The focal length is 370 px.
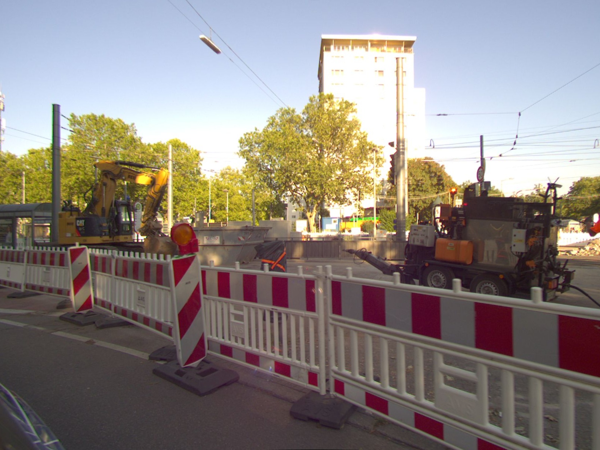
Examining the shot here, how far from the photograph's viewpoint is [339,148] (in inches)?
1947

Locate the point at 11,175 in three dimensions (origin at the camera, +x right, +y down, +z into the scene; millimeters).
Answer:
(-51510, -8694, 69387)

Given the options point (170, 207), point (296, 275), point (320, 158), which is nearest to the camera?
point (296, 275)

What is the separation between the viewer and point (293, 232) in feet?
54.1

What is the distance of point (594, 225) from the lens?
232 inches

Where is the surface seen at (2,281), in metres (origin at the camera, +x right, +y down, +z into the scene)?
(-7.27, 1.35, 9.52)

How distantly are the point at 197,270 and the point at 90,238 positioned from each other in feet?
18.7

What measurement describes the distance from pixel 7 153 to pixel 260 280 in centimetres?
8240

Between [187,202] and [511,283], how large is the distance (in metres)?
60.7

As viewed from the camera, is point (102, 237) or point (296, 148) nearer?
point (102, 237)

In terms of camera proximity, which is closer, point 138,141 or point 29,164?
point 138,141

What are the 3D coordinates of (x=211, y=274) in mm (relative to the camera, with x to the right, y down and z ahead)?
(-2858, 1549, 12312)

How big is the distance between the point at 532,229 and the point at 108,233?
16.7 metres

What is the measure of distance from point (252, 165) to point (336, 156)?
50.0 ft

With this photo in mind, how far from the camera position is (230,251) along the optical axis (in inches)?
581

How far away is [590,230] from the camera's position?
5887 mm

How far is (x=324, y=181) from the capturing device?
4386 cm

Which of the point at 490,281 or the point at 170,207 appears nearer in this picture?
the point at 490,281

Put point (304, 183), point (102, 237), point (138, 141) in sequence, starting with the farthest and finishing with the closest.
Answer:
1. point (138, 141)
2. point (304, 183)
3. point (102, 237)

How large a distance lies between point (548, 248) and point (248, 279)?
7365 millimetres

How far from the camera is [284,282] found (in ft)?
32.9

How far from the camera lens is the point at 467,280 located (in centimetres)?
687

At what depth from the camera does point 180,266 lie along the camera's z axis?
15.2m
